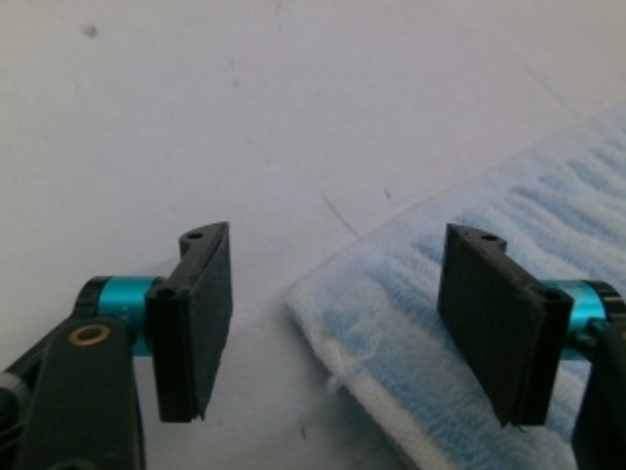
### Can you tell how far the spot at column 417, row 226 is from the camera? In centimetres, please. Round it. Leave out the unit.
14

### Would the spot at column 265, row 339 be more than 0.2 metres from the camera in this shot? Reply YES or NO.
NO

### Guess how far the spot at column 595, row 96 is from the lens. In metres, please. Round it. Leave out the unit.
0.22

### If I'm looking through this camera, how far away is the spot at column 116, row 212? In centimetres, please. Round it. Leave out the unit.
12

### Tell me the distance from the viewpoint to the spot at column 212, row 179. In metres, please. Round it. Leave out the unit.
0.14

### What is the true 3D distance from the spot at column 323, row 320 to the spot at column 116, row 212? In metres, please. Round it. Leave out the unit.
0.07

